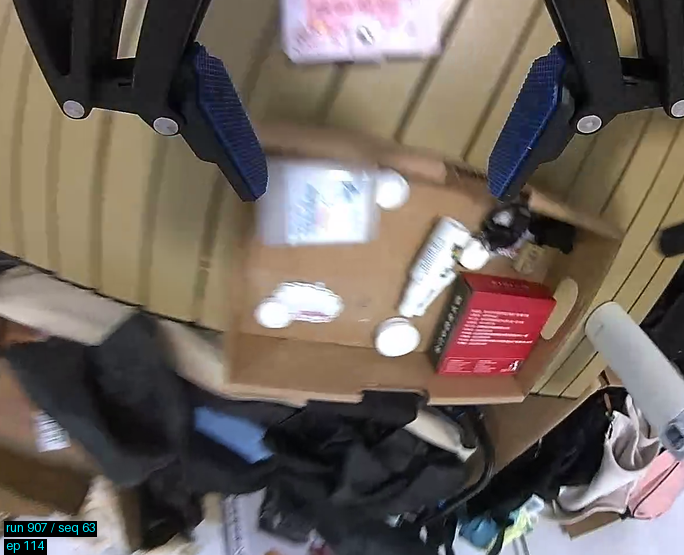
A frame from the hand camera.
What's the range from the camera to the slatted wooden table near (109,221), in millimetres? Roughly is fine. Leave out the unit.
271
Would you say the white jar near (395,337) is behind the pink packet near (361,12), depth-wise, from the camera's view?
Yes.
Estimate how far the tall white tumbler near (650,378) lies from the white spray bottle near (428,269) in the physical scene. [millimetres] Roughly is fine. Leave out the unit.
283
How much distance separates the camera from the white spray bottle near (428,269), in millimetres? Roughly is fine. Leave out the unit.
290
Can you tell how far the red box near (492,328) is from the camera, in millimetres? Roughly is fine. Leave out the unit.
315
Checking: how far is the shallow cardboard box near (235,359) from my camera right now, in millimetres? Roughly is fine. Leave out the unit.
296
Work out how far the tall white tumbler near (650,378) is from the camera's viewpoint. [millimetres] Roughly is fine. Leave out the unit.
265
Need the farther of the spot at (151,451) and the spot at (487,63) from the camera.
spot at (151,451)
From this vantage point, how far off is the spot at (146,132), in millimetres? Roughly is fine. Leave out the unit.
236
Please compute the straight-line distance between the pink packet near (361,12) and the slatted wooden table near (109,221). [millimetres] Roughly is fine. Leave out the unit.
266
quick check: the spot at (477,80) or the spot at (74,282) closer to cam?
spot at (477,80)
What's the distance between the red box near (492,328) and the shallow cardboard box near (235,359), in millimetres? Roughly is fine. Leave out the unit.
238
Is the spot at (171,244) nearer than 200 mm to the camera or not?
No.
